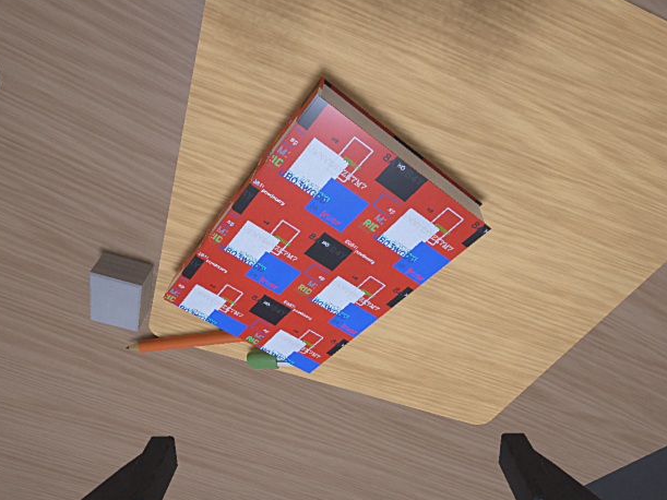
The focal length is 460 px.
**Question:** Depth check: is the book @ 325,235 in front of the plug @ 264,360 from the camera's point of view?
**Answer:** yes

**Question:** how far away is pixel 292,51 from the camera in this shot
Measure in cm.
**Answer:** 23.7 centimeters

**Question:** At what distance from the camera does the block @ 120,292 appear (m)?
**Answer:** 0.323 meters

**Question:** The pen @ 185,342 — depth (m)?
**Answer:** 0.374 meters

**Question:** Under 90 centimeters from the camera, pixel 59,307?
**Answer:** yes

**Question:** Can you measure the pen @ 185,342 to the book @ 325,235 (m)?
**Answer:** 0.174 meters

